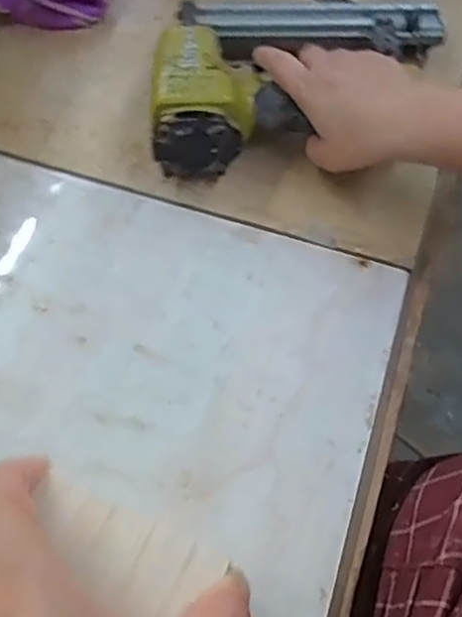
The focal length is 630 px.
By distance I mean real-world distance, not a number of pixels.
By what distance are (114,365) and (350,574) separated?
18.3 cm

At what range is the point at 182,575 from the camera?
8.06 inches

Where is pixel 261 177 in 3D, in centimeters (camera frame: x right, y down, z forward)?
(2.3, -9.6, 46.2)

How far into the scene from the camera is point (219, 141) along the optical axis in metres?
0.425

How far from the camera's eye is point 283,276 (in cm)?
42.6

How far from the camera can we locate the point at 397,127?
39.3cm

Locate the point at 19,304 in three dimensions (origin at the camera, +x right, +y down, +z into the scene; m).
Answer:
(-0.136, -0.003, 0.412)

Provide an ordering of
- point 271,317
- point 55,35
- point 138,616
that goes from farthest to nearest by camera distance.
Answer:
point 55,35
point 271,317
point 138,616

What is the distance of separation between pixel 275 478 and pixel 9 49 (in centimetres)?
40.3

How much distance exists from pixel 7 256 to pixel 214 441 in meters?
0.190

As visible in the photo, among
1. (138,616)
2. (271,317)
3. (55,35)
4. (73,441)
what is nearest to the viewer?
(138,616)

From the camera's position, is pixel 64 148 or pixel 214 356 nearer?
pixel 214 356

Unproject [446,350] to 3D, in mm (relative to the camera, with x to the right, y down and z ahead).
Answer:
(390, 76, 1119)

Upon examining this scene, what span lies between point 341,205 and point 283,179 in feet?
0.156

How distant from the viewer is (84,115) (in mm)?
495

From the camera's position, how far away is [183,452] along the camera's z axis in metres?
0.365

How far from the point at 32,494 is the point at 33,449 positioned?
0.557 ft

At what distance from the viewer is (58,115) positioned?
0.492m

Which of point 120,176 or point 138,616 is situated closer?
point 138,616

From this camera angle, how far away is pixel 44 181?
0.461 meters

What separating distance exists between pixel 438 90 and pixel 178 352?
22.7 cm

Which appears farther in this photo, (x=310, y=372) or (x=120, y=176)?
(x=120, y=176)

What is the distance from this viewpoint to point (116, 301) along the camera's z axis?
413mm
